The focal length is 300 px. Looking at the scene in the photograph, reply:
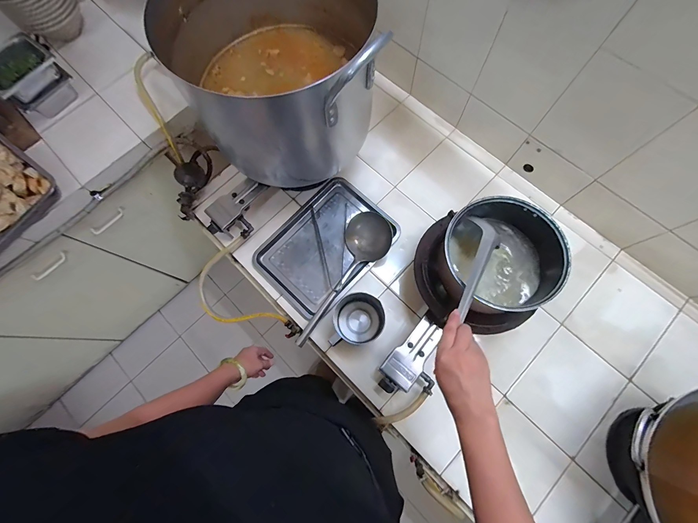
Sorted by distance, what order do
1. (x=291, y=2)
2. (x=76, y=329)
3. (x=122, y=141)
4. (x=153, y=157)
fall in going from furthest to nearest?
(x=76, y=329), (x=122, y=141), (x=153, y=157), (x=291, y=2)

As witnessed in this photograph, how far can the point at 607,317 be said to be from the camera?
0.796m

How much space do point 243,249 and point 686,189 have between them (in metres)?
1.070

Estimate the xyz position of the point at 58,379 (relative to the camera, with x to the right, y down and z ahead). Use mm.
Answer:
(-1247, 508, 1295)

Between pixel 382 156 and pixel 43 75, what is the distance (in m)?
0.959

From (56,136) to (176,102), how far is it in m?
0.432

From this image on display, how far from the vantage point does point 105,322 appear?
131.6 cm

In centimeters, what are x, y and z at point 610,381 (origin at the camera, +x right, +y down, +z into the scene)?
(63.6, 29.3, 73.4)

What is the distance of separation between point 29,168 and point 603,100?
1440 millimetres

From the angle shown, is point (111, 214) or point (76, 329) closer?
point (111, 214)

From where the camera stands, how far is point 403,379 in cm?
71.1

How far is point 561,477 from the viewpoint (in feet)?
2.326

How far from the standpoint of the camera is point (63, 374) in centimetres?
130.2

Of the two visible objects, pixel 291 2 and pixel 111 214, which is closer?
pixel 291 2

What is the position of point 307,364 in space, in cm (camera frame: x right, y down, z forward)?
(-20.1, 50.2, 146.5)

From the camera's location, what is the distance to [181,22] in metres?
0.627

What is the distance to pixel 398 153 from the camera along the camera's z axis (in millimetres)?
955

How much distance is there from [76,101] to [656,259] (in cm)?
169.7

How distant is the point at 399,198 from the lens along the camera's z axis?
93.0 centimetres

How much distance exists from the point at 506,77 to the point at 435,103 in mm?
246

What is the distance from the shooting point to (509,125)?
0.847 metres

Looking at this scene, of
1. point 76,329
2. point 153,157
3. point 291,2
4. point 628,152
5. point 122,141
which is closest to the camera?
point 628,152

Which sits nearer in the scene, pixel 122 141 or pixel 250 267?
pixel 250 267
